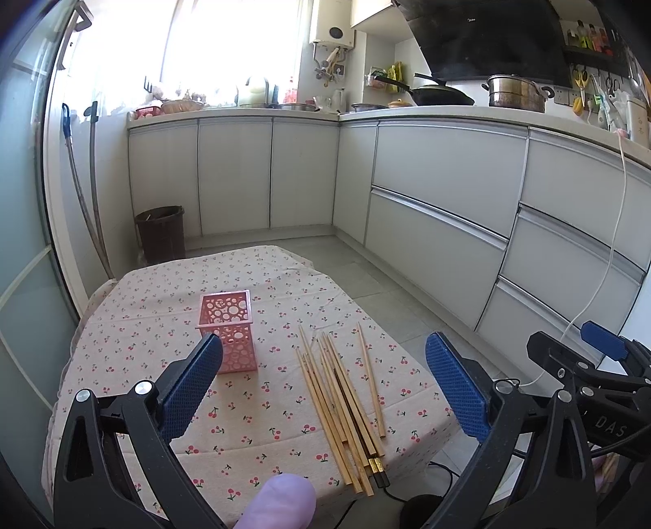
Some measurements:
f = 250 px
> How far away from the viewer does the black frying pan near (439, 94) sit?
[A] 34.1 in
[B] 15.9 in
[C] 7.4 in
[A]
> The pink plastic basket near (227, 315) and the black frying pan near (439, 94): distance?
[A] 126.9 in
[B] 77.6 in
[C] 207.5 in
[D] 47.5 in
[D]
